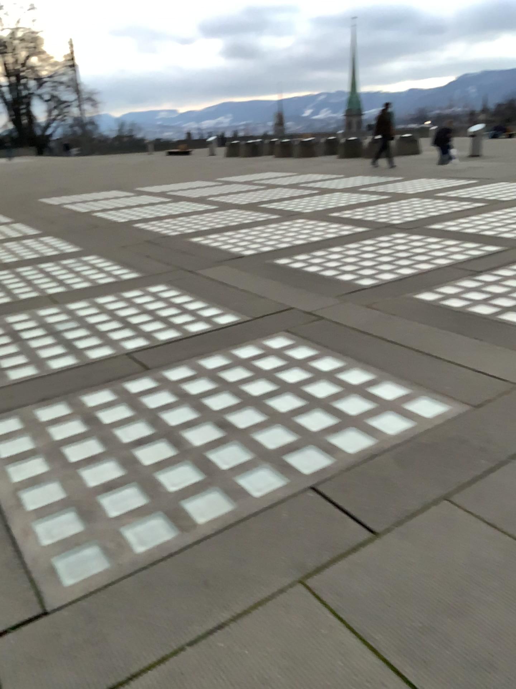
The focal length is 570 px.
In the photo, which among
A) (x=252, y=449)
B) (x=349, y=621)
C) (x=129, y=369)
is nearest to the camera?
(x=349, y=621)

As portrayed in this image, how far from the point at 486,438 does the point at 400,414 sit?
45cm

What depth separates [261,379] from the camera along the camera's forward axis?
3543 millimetres

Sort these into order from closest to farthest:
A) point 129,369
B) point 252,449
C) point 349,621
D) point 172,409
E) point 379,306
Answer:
1. point 349,621
2. point 252,449
3. point 172,409
4. point 129,369
5. point 379,306

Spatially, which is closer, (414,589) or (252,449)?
(414,589)

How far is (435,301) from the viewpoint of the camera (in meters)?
4.88

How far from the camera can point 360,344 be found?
4000 mm

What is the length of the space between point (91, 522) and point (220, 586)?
2.20 feet

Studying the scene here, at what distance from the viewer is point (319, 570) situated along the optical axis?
1.98 metres

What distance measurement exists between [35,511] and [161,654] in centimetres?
100

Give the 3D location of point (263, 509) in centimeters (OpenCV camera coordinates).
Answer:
(3, 70, 233)

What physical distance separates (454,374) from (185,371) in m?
1.67

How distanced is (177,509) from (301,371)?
1.48 meters

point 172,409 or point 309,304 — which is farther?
point 309,304

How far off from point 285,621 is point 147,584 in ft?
1.64

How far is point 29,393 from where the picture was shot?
3564 mm

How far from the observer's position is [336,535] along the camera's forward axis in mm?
2148

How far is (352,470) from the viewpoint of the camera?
2.56 metres

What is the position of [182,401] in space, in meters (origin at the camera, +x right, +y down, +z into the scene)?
(-0.43, 0.37, 3.31)

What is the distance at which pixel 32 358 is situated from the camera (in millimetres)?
4125

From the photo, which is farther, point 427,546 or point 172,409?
point 172,409

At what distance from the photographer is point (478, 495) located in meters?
2.32

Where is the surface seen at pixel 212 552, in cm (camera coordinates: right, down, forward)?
(-16, 79, 211)
